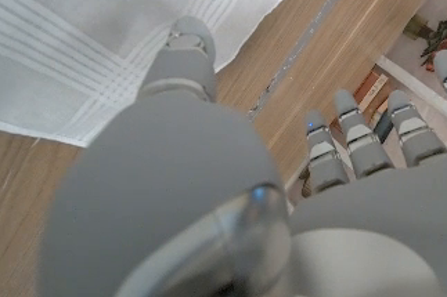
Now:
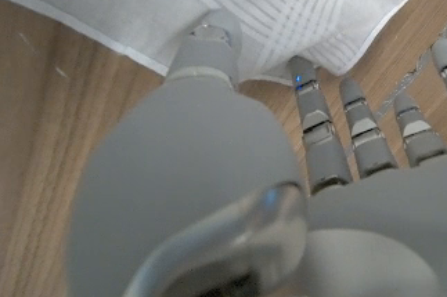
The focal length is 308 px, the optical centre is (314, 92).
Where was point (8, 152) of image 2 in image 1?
out of view
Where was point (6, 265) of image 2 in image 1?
out of view
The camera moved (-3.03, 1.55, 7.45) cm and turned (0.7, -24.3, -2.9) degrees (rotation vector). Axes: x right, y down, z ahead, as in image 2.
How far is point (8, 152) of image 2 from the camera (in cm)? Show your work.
Match in image 1: out of view, so can't triangulate
Depth ≈ 12.2 cm
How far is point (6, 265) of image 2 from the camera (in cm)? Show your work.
Match in image 1: out of view, so can't triangulate
Depth ≈ 15.7 cm
